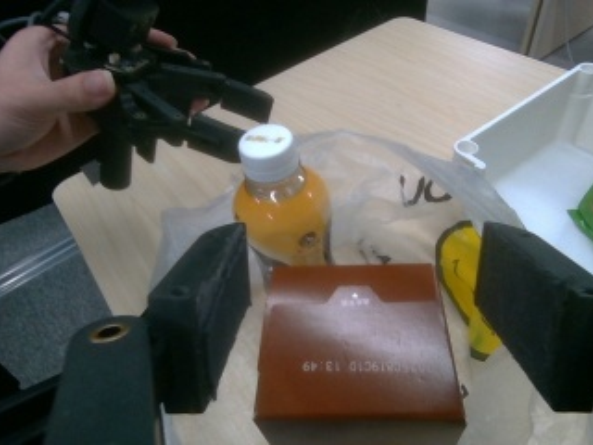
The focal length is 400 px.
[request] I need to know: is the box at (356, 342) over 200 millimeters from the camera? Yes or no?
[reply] no
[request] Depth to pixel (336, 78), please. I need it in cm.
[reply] Somewhere near 56.3 centimeters.
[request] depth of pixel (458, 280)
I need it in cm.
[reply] Around 30.9 centimeters.
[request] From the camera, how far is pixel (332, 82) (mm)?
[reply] Approximately 557 millimeters.
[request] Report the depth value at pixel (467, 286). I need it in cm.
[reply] The depth is 30.1 centimeters.
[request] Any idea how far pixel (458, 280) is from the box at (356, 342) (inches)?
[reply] About 9.1 inches.
